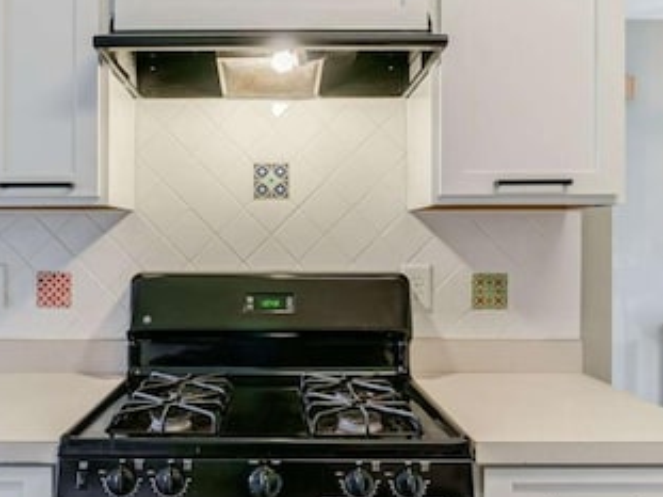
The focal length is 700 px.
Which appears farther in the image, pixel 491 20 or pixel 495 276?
pixel 495 276

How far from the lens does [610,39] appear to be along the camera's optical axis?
1.71 metres

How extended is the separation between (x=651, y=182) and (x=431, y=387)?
3.62 meters

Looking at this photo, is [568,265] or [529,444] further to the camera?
[568,265]

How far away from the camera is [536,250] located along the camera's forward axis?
2039 millimetres

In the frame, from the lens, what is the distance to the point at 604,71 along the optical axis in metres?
1.71

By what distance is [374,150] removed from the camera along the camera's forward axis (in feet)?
6.52

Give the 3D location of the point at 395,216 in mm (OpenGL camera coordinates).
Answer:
(172, 91, -1998)

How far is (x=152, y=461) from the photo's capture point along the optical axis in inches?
51.6

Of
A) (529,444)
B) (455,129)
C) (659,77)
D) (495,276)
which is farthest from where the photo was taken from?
(659,77)

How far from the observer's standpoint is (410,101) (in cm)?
196

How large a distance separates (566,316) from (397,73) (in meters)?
0.83

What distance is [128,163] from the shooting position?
6.14 ft

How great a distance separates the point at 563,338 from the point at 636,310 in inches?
125

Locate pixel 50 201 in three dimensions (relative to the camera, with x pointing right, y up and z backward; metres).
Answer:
(-0.67, 0.11, -1.61)

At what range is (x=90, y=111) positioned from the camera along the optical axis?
159 cm

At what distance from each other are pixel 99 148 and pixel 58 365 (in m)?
0.67

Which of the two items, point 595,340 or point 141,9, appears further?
point 595,340

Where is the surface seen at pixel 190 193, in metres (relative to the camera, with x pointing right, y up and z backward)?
(-0.40, 0.16, -1.94)

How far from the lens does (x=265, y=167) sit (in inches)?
76.9

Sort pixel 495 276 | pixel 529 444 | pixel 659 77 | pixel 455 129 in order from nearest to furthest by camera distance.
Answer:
pixel 529 444
pixel 455 129
pixel 495 276
pixel 659 77

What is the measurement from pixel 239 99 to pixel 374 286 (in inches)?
25.0

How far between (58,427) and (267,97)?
3.33ft
